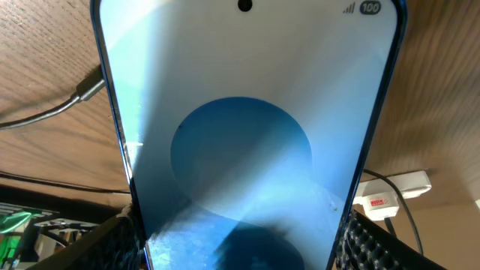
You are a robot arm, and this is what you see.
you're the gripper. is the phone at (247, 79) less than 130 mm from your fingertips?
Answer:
yes
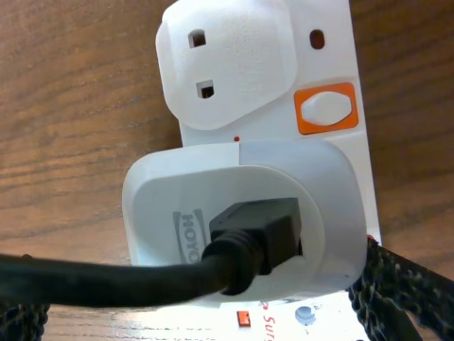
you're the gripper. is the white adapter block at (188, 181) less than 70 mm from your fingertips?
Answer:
yes
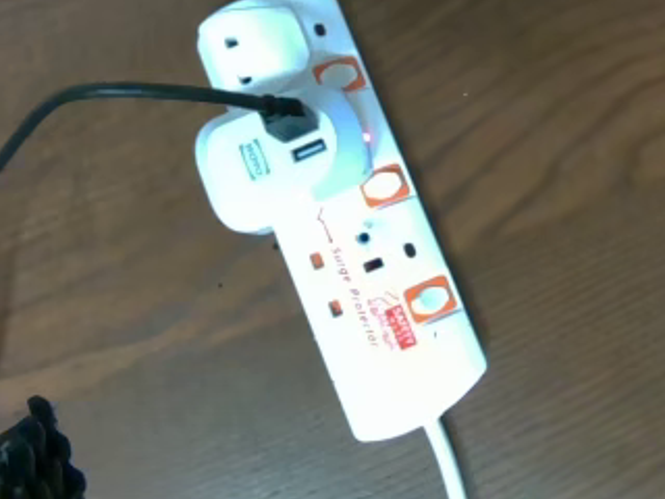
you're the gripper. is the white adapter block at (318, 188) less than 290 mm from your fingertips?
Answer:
yes
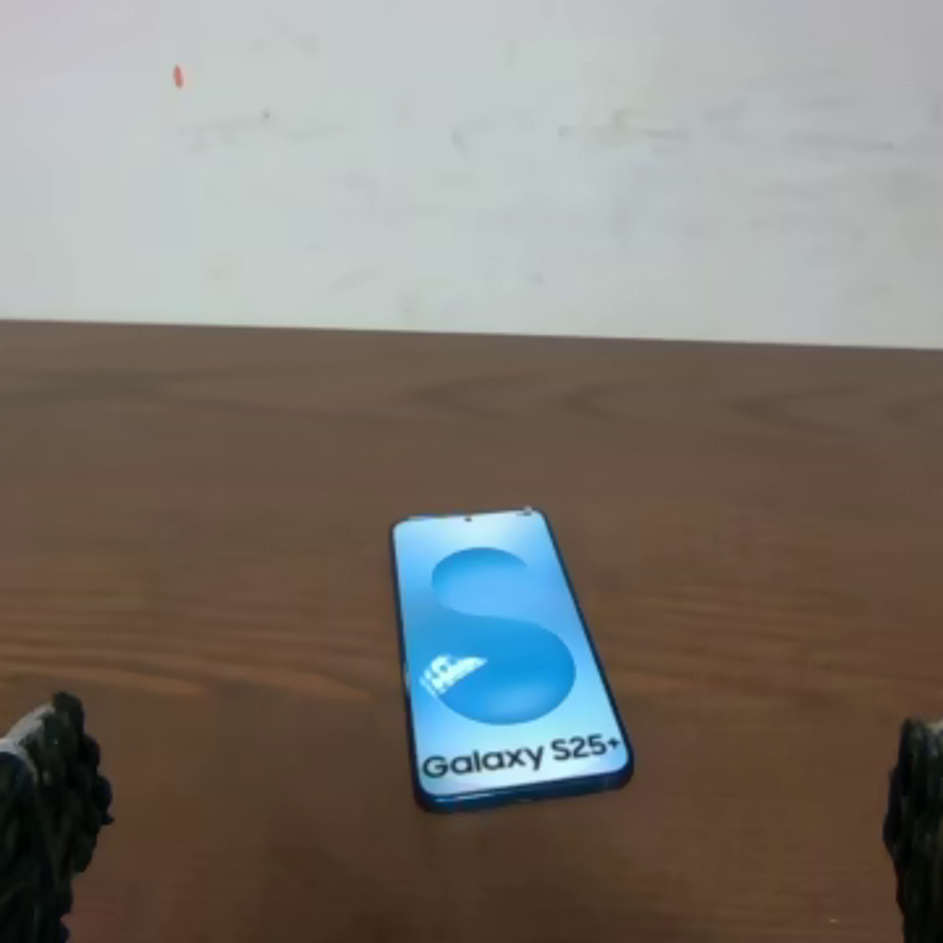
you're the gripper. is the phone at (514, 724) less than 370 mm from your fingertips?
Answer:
yes
